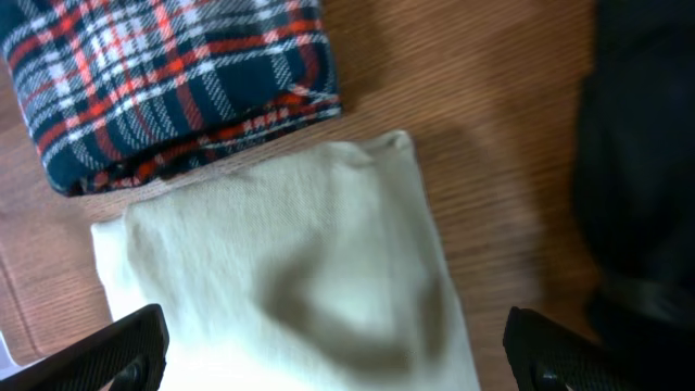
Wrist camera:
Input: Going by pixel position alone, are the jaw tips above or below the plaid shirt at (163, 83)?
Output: below
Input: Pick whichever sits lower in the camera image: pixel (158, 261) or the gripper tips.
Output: the gripper tips
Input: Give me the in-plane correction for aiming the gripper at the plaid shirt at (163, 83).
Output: left by 69mm, up by 54mm
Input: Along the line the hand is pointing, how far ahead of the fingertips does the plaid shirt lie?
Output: 66mm
